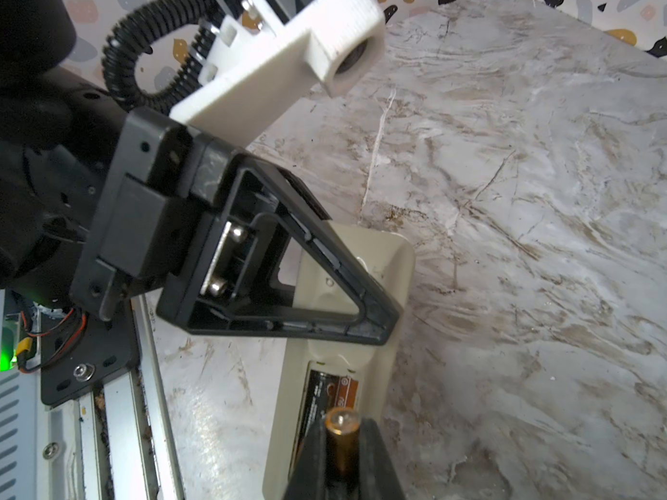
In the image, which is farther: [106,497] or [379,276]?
[106,497]

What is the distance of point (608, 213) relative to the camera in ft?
1.022

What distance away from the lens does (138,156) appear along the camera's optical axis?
9.9 centimetres

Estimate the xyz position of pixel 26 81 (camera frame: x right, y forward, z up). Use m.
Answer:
(-0.111, 0.122, 0.057)

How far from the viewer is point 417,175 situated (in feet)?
1.180

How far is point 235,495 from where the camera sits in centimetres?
21.9

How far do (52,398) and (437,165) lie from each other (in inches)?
15.93

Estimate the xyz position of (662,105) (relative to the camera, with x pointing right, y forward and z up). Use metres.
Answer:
(0.406, 0.388, 0.166)

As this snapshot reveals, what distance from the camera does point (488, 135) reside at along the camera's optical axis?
38.4cm

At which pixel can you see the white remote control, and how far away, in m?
[388, 262], 0.131 m

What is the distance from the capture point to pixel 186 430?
0.244 metres

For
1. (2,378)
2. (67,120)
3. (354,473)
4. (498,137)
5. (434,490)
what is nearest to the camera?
(354,473)

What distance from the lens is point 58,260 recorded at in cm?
25.9

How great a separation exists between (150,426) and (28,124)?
0.211m

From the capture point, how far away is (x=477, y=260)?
0.296m

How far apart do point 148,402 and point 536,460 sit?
11.21 inches

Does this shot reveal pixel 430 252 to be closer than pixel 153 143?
No

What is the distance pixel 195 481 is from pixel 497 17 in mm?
703
